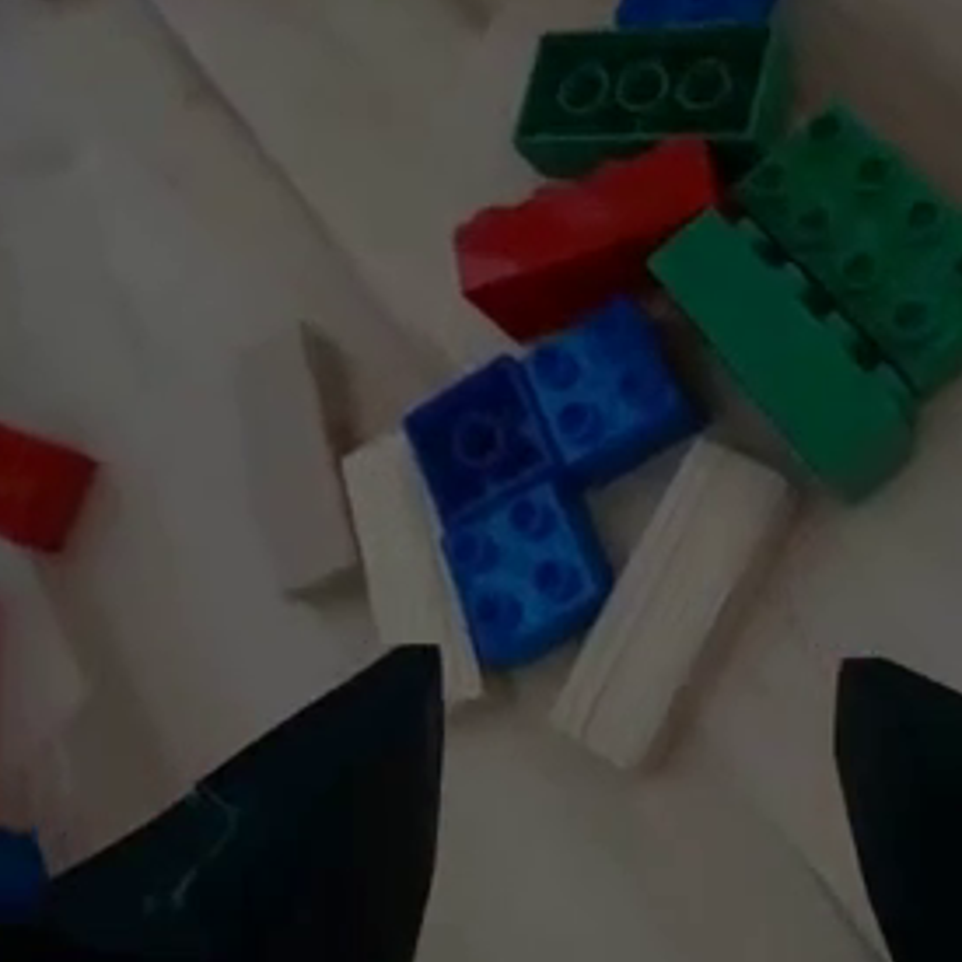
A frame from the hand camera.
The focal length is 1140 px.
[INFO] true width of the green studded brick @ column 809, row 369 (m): 0.024
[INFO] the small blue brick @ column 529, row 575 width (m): 0.033
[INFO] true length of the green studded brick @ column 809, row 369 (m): 0.069
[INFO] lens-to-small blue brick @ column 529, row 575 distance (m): 0.255
